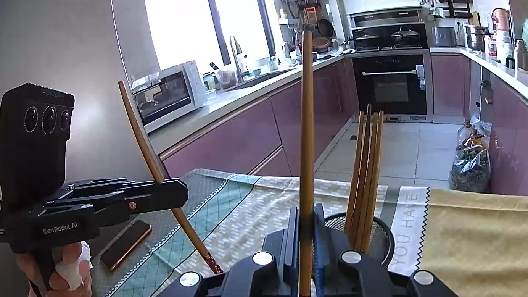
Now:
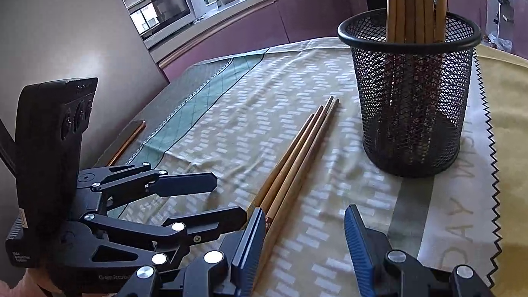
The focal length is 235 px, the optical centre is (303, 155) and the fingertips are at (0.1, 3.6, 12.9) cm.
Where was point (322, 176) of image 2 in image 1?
out of view
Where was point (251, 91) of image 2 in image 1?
[242, 228]
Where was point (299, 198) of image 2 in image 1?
out of view
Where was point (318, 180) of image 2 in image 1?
out of view
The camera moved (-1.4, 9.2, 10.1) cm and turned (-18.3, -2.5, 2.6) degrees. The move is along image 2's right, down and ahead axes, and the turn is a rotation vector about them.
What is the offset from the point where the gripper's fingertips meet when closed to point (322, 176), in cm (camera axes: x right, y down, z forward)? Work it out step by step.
Same point in image 1: out of view, so can't triangulate
Estimated depth ≈ 17.7 cm
Right of the camera = (x − centre x) × depth / focal length = (322 − 303) × 17.7 / 235 = 1.4 cm
Down from the camera = (y − centre y) × depth / focal length = (176 − 155) × 17.7 / 235 = 1.6 cm
From the fingertips = (right, down, depth) − fingertips = (1.4, 1.6, 17.7) − (0.1, 3.6, 12.9) = (1.3, -2.0, 4.8) cm
If I closed now, would that point be between the fingertips? no
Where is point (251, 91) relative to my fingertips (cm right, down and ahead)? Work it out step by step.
Same point in image 1: (242, 228)
Lens distortion: too large to triangulate
Estimated depth ≈ 31.4 cm
Right of the camera ≈ -7.2 cm
Down from the camera ≈ -9.0 cm
From the fingertips = (right, down, depth) − fingertips = (-7.2, -9.0, 31.4) − (0.1, 3.6, 12.9) = (-7.3, -12.6, 18.5) cm
If I closed now, would that point be between the fingertips? no
